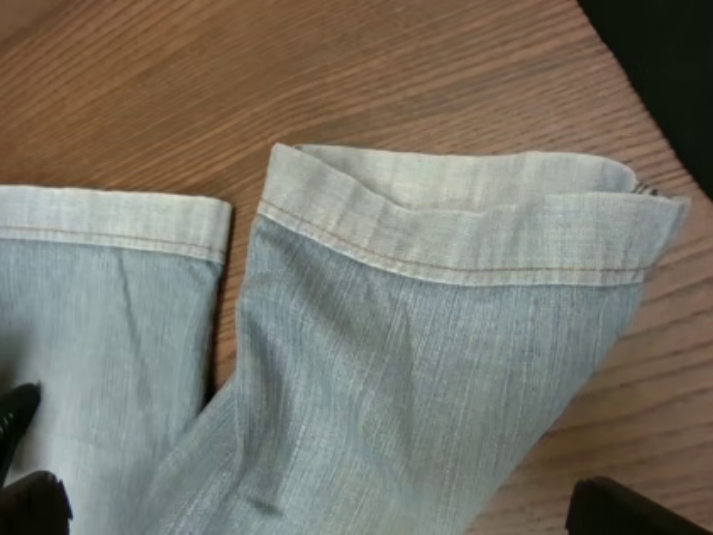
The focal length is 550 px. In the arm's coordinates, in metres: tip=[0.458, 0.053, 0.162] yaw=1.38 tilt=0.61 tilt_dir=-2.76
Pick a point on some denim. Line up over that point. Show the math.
Denim: pixel (447, 270)
Going straight down, the gripper lands at: (447, 406)
Error right in the image ≈ 0.001 m
Error up in the image ≈ 0.061 m
Image right, in the arm's axes = (cos(yaw), sin(yaw)) = (cos(1.38), sin(1.38)) = (0.190, 0.982)
Image up, in the arm's axes = (-sin(yaw), cos(yaw)) = (-0.982, 0.190)
Move = error right · image right + error up · image up = 0.001 · (0.190, 0.982) + 0.061 · (-0.982, 0.190) = (-0.060, 0.013) m
Goal = tip + move = (0.458, 0.053) + (-0.060, 0.013) = (0.398, 0.066) m
Length of the move = √((-0.060)² + 0.013²) = 0.061 m
Lined up before moving (within 0.02 m)? 0.061 ≥ 0.02, so no
